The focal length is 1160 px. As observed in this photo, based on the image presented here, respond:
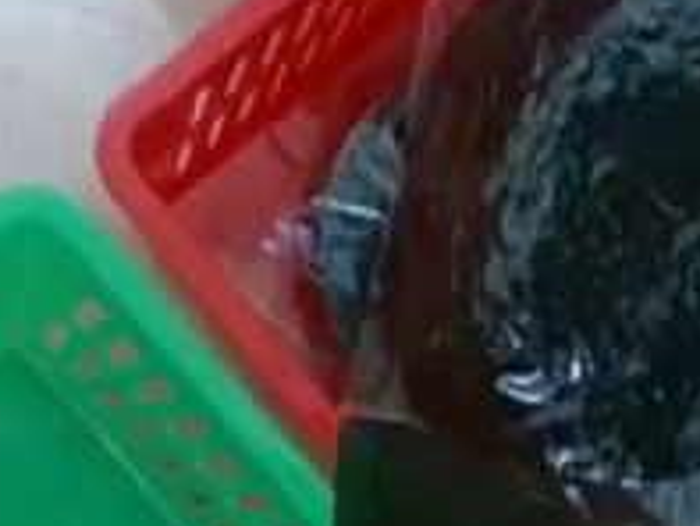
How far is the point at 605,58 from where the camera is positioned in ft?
0.576

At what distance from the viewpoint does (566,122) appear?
0.176 m

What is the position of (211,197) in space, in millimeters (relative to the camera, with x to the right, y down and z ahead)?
(-25, -12, 204)

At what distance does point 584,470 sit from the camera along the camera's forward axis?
0.592ft

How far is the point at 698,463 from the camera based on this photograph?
177mm

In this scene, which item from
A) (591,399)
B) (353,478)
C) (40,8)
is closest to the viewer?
(353,478)

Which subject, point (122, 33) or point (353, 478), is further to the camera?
point (122, 33)

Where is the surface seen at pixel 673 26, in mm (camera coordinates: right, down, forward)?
(43, -33, 174)

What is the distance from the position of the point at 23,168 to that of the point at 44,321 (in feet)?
0.112

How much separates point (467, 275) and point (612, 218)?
0.022 meters

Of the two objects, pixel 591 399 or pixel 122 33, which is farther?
pixel 122 33

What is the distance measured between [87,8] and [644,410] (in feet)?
0.369

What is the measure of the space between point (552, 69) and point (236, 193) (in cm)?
5.8

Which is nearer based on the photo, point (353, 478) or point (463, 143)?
point (353, 478)

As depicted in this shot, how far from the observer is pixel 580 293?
17.7 cm

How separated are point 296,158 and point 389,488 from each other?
4.78 inches

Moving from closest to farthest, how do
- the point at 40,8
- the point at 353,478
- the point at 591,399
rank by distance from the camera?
the point at 353,478, the point at 591,399, the point at 40,8

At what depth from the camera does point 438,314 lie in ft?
0.613

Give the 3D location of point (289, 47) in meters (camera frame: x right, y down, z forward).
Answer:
(-0.010, -0.032, 0.177)

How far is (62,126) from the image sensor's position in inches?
7.88

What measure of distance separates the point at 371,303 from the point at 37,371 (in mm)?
57

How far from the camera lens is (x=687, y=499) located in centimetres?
17.8

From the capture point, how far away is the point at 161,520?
0.648ft
